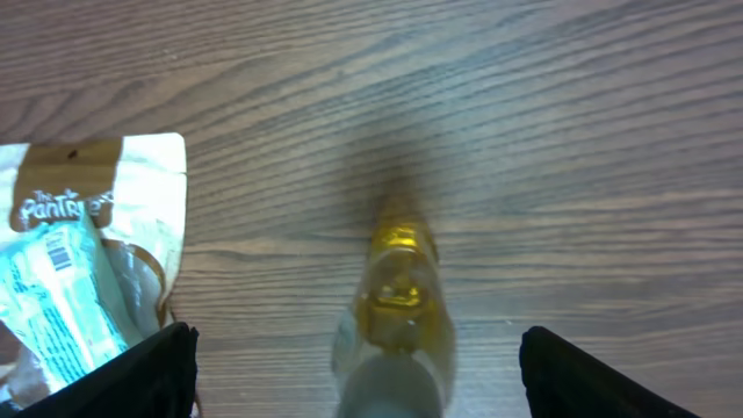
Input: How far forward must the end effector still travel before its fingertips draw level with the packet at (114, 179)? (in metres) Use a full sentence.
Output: The approach depth from the fingertips to the packet at (114, 179) is about 0.162 m.
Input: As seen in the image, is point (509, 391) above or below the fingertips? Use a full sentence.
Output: In the image, point (509, 391) is below the fingertips.
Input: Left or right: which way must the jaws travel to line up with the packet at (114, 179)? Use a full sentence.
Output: With the gripper as reference, the packet at (114, 179) sits to the left.
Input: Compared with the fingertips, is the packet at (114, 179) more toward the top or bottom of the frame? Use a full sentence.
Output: The packet at (114, 179) is nearer the top of the frame than the fingertips.
